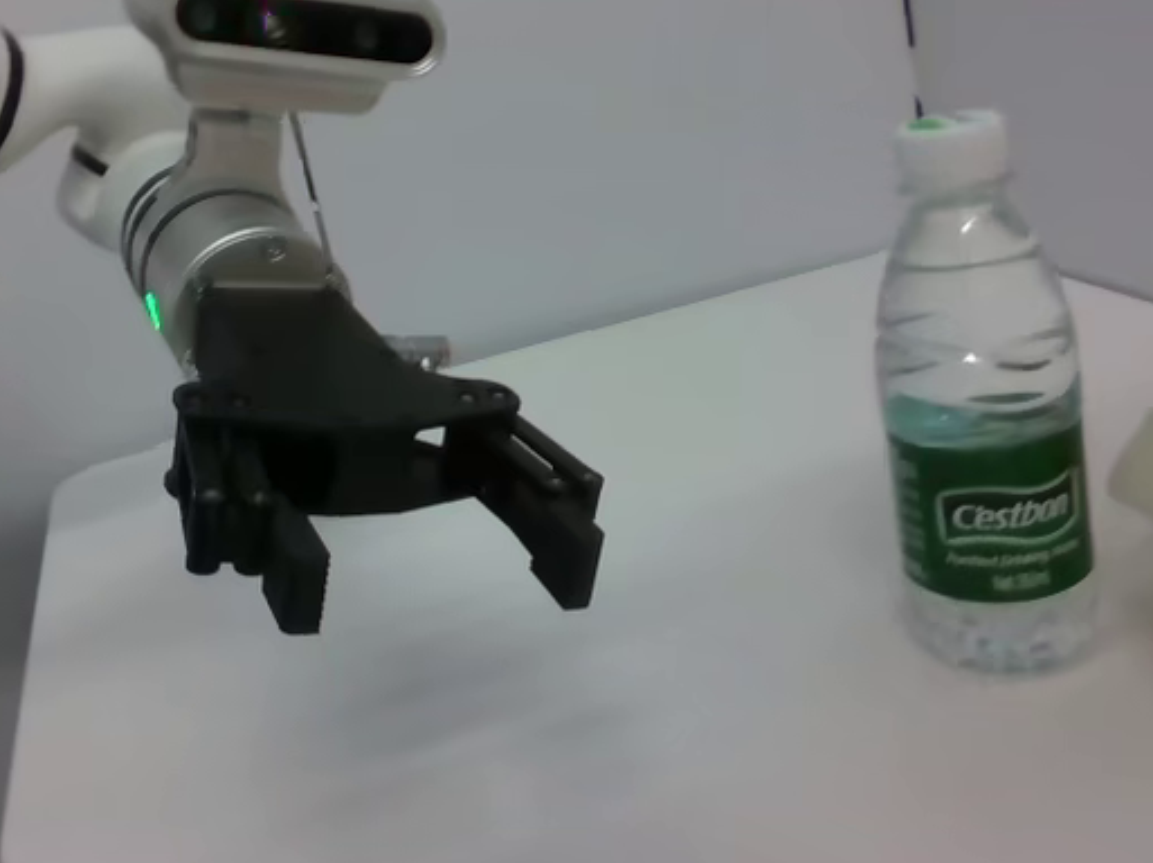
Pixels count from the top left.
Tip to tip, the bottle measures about 17.9 cm.
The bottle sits 41.5 cm from the camera.
